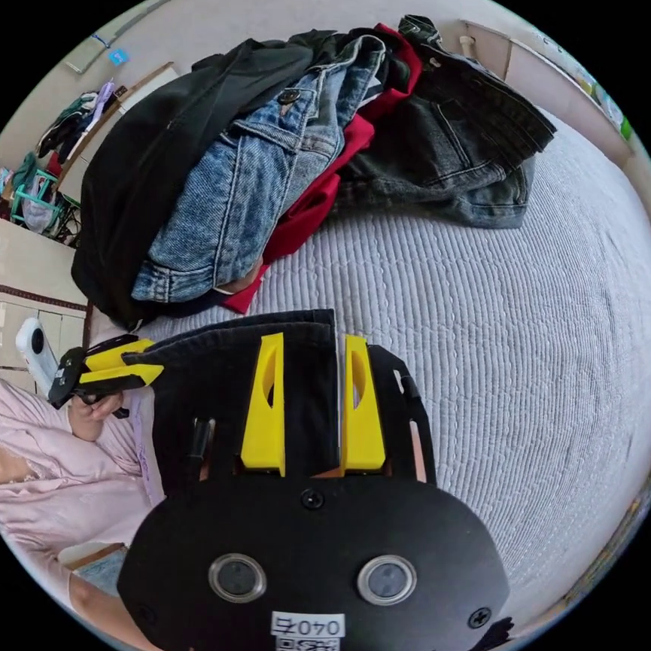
The picture puts pixel column 421, row 223 at a depth of 8.8 inches.
The distance from the camera to pixel column 305, row 222 comes out to 7.7 inches.
Between pixel column 276, row 283 and pixel column 421, row 223, the distance is 7.4 inches.
Weighing pixel column 276, row 283 against pixel column 451, row 345 for camera distance, the nearer is pixel column 451, row 345.
Pixel column 436, row 313 sits 8.0 inches from the camera.
From the viewpoint of this photo, pixel column 491, row 430 is 6.7 inches away.
In camera coordinates, pixel column 413, row 225 has a depth of 8.8 inches.
